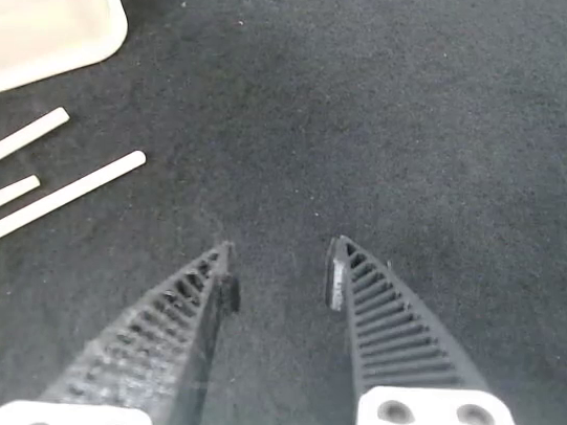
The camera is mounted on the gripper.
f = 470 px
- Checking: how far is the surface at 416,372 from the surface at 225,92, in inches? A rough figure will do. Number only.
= 6
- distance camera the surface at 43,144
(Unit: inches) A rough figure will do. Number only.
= 8
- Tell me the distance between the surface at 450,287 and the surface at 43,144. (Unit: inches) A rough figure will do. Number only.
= 7
